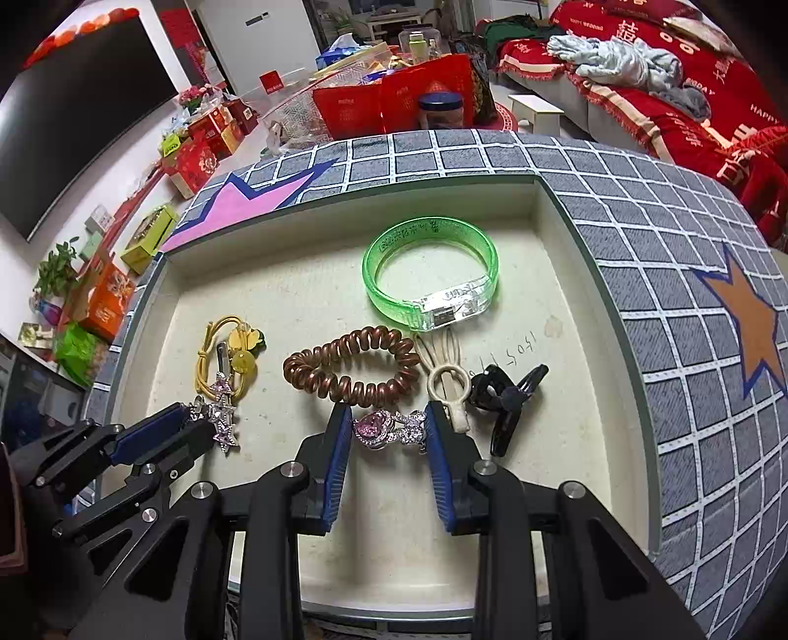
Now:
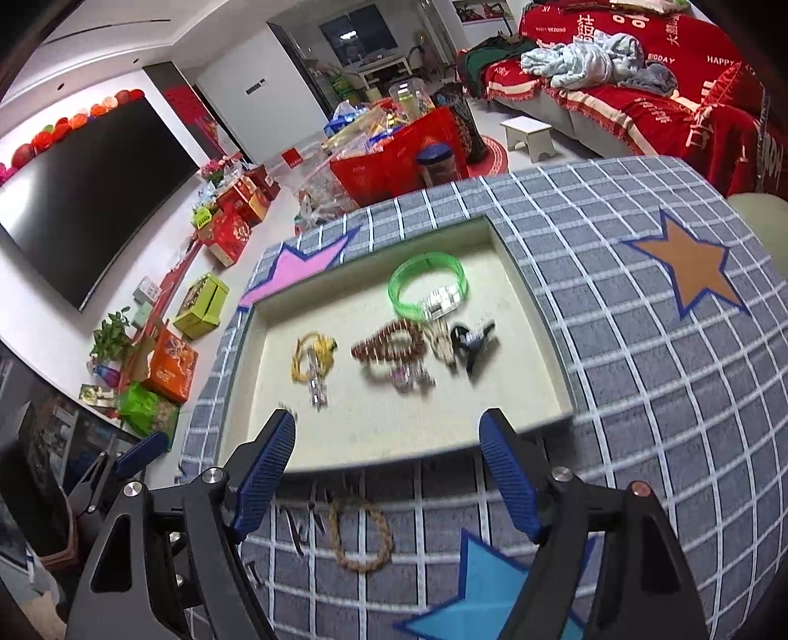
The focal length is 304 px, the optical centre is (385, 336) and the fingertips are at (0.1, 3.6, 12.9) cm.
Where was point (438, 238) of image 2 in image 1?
[454, 194]
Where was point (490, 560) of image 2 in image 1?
out of view
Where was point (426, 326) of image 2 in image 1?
[422, 342]
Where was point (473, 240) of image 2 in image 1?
[507, 209]
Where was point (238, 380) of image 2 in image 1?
[131, 363]
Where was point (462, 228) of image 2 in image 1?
[493, 186]
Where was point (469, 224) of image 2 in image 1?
[505, 184]
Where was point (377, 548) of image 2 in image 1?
out of view
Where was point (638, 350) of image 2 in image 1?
[707, 434]
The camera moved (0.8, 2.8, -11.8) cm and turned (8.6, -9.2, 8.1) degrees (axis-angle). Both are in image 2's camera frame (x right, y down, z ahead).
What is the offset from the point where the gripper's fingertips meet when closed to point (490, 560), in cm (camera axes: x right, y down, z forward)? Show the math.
In image 1: out of view, so can't triangulate
Depth by eye ≈ 14.1 cm
Right of the camera ≈ 6.4 cm
Down from the camera ≈ 13.8 cm
From the fingertips = (right, down, depth) − fingertips = (6.4, 13.8, 14.1) − (0.1, 3.6, 12.9) = (6.3, 10.2, 1.2) cm
Between the fingers? no
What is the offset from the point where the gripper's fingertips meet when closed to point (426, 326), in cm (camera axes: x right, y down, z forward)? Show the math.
In image 1: (422, 342)
Lens distortion: small
With the camera's turn undone = (422, 342) rotated by (-8.6, 9.2, -8.1) degrees = (478, 380)
Disparity in y = 380 − 326 = 54 px
Pixels from centre = 380 − 336 = 44 px
Depth = (focal length × move down − pixels from centre × move ahead) ÷ disparity = (304 × 2.8 − 44 × (-11.8)) ÷ 54 = (851.2 − (-519.2)) ÷ 54 = 1370.4 ÷ 54 = 25.4 cm
Right of the camera = (x − centre x) × depth ÷ focal length = (426 − 385) × 25.4 ÷ 304 = 3.4 cm
Down from the camera = (y − centre y) × depth ÷ focal length = (326 − 336) × 25.4 ÷ 304 = -0.8 cm
From the fingertips = (right, down, depth) − fingertips = (3.4, -0.8, 25.4) − (0.1, 3.6, 12.9) = (3.3, -4.4, 12.5) cm
Between the fingers? no
